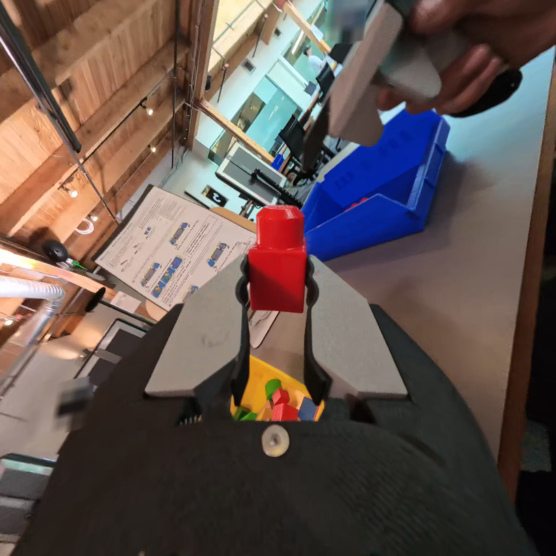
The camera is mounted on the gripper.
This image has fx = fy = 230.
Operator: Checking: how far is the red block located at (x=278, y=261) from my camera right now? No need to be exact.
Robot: roughly 0.13 meters
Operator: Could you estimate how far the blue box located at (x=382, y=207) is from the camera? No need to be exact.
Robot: roughly 0.33 meters
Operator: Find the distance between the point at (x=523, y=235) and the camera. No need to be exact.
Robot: roughly 0.23 meters
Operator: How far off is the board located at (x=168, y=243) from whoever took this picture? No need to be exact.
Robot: roughly 0.64 meters
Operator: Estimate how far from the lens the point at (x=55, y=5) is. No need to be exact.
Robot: roughly 2.36 meters
